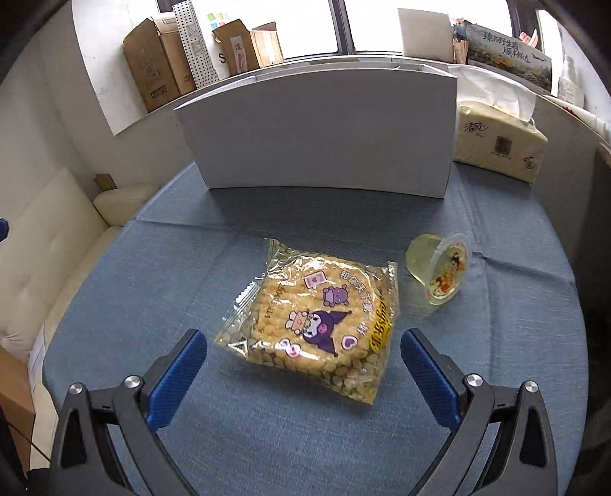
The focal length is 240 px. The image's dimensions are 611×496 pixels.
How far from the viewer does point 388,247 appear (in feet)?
0.556

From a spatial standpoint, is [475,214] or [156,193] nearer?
[475,214]

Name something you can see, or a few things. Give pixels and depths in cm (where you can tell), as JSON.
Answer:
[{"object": "tissue pack", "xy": [497, 141]}, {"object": "small jelly cup", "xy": [439, 267], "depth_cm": 11.6}, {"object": "white box", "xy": [321, 130], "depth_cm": 18.4}, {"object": "blue tablecloth", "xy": [153, 267], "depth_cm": 20.9}, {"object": "yellow snack packet", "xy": [317, 321], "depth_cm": 12.4}]

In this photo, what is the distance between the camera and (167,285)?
0.619ft

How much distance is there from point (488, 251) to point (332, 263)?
0.436 feet

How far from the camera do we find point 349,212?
0.203m

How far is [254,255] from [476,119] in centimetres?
29.2

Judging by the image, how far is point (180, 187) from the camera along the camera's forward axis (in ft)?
1.047

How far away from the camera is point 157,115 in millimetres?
468

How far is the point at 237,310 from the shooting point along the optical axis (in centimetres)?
14.2

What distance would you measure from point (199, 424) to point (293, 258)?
0.412 feet

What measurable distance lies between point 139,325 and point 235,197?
173mm

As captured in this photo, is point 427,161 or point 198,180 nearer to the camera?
point 427,161

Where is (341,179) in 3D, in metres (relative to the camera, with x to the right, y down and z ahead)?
(0.040, -0.084, 0.220)

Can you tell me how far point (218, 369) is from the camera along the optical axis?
5.22 inches

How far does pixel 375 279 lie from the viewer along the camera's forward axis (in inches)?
5.32

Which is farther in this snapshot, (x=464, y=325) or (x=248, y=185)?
(x=248, y=185)

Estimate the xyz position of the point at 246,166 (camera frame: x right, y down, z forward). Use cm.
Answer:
(-6.2, -10.9, 24.3)
